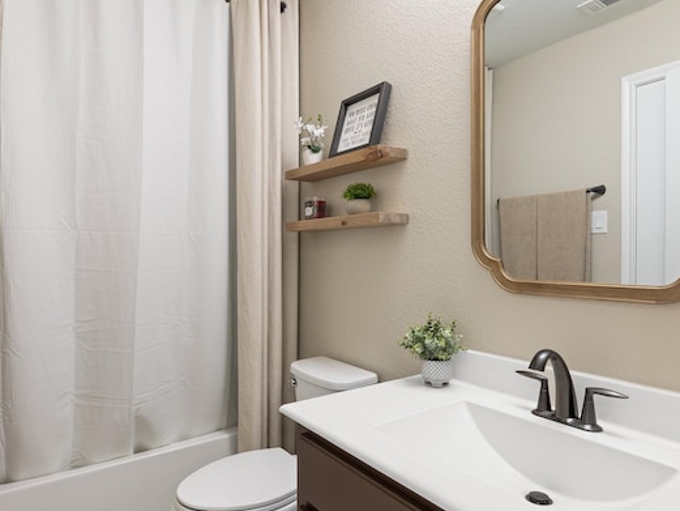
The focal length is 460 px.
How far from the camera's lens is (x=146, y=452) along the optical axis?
1.82m

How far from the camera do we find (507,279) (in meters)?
1.26

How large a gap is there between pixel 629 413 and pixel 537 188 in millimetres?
559

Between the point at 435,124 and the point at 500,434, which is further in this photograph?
the point at 435,124

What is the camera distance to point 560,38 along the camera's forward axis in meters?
1.16

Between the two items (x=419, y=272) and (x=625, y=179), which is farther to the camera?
(x=419, y=272)

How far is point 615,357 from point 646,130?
499 millimetres

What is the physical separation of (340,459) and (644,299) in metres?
0.73

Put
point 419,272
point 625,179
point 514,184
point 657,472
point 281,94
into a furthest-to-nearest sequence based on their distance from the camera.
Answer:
point 281,94 > point 419,272 > point 514,184 > point 625,179 > point 657,472

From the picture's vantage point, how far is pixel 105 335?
1.71 m

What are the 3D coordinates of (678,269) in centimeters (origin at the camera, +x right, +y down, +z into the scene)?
(68, 3, 96)

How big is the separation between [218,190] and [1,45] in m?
0.88

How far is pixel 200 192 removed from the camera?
6.30 ft

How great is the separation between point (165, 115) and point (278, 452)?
4.55 ft

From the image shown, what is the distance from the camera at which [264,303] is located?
6.36 feet

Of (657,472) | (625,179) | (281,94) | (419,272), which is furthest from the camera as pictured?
(281,94)

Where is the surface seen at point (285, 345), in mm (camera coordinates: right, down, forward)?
(-253, 412, 2077)

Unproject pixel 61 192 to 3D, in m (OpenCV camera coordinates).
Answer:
(-1.01, -0.23, 1.61)

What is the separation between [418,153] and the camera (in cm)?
153

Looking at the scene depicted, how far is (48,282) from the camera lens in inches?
62.3

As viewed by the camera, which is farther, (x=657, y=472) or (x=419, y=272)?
(x=419, y=272)

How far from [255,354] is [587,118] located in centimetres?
142

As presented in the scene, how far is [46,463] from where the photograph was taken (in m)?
1.61
